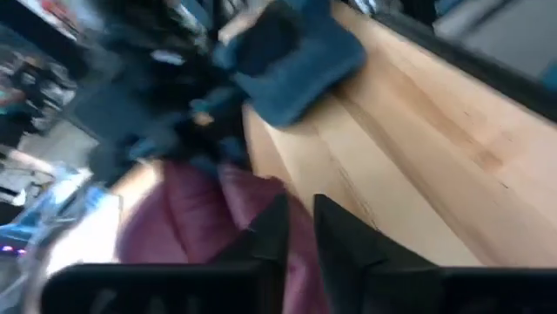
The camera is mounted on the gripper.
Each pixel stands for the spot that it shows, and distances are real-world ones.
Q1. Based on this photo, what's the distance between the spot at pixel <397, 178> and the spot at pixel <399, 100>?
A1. 8.3 centimeters

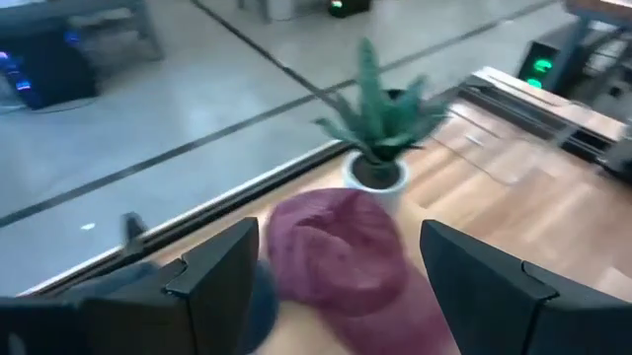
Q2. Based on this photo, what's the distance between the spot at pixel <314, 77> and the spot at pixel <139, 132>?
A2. 140.5 centimeters

